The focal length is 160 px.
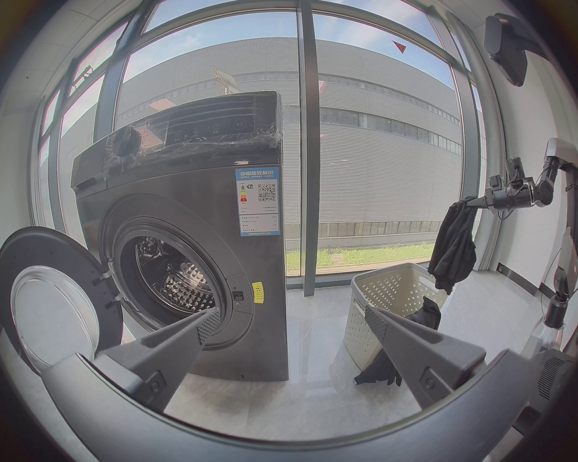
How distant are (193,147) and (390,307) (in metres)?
0.972

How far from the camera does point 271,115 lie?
203 mm

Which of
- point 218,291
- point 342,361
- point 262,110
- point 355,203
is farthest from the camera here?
point 355,203

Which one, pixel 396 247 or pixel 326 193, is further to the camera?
pixel 396 247

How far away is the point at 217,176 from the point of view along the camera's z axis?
0.754 feet

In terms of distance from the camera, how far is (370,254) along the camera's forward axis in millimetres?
1078

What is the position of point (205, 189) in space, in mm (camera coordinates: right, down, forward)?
(-135, -67, 235)

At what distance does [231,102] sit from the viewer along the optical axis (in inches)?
7.72

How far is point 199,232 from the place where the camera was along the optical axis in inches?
10.40

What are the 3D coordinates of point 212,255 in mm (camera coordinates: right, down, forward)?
(-145, 49, 284)

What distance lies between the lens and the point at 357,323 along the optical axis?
19.47 inches

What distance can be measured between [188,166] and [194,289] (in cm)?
48.7

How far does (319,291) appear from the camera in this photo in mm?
1014

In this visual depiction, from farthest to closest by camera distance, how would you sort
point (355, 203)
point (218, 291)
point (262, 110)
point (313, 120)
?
point (355, 203)
point (313, 120)
point (218, 291)
point (262, 110)

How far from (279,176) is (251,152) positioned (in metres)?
0.056

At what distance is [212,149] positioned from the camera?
211 mm

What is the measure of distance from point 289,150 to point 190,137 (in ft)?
2.328

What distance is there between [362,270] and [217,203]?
1.151 m

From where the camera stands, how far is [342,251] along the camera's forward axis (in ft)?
3.451

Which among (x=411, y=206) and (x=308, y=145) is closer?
(x=308, y=145)

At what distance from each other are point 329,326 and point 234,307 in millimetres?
616

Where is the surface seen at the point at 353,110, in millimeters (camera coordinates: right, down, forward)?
(397, -726, 762)

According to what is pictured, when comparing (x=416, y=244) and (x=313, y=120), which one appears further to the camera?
(x=416, y=244)
